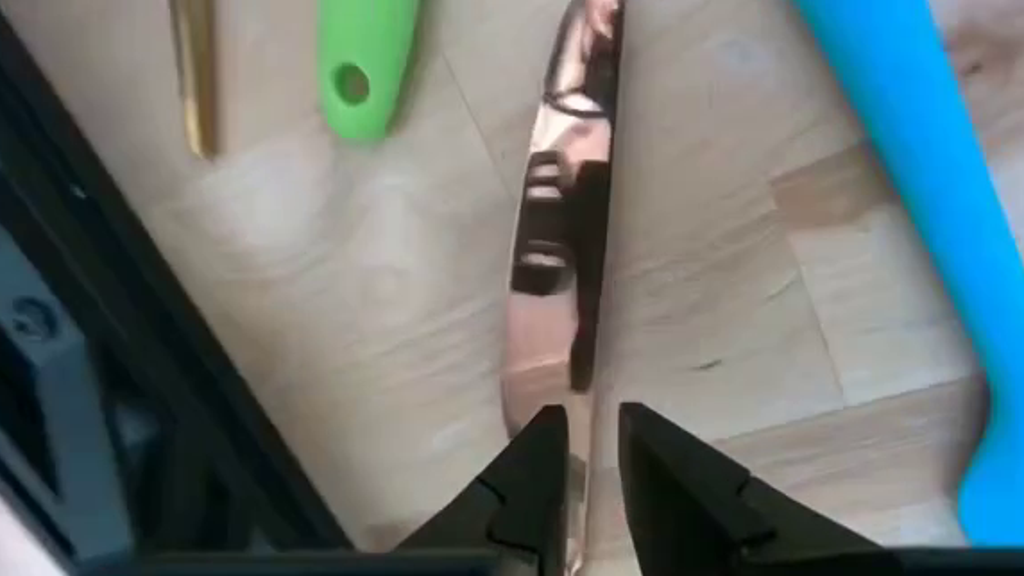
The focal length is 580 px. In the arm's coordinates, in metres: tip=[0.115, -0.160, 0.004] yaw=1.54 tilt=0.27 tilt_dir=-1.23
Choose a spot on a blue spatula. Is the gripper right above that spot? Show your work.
Blue spatula: pixel (956, 228)
Going straight down, the gripper lands at: (598, 384)
Error right in the picture ≈ 0.057 m
Error up in the picture ≈ 0.038 m
Picture right, in the arm's axes = (cos(yaw), sin(yaw)) = (cos(1.54), sin(1.54)) = (0.031, 1.000)
Picture up, in the arm's axes = (-sin(yaw), cos(yaw)) = (-1.000, 0.031)
Move = error right × picture right + error up × picture up = 0.057 × (0.031, 1.000) + 0.038 × (-1.000, 0.031) = (-0.036, 0.058) m
Goal = tip + move = (0.115, -0.160) + (-0.036, 0.058) = (0.079, -0.102) m
Length of the move = √((-0.036)² + 0.058²) = 0.068 m
Lined up (within 0.02 m)? 0.068 ≥ 0.02, so no
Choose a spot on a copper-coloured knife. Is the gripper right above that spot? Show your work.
Copper-coloured knife: pixel (575, 174)
Going straight down, the gripper lands at: (598, 384)
Error right in the picture ≈ -0.006 m
Error up in the picture ≈ 0.043 m
Picture right, in the arm's axes = (cos(yaw), sin(yaw)) = (cos(1.54), sin(1.54)) = (0.031, 1.000)
Picture up, in the arm's axes = (-sin(yaw), cos(yaw)) = (-1.000, 0.031)
Move = error right × picture right + error up × picture up = -0.006 × (0.031, 1.000) + 0.043 × (-1.000, 0.031) = (-0.043, -0.005) m
Goal = tip + move = (0.115, -0.160) + (-0.043, -0.005) = (0.072, -0.165) m
Length of the move = √((-0.043)² + (-0.005)²) = 0.043 m
Lined up (within 0.02 m)? 0.043 ≥ 0.02, so no
